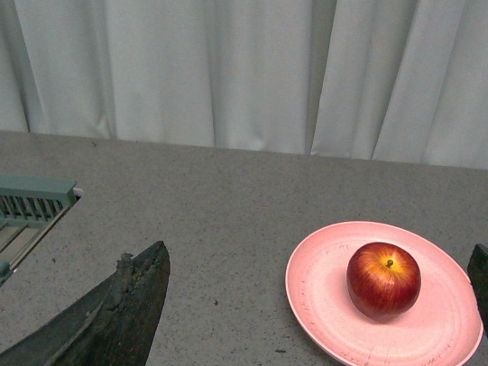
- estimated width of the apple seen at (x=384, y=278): 8cm
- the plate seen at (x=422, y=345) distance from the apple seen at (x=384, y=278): 9cm
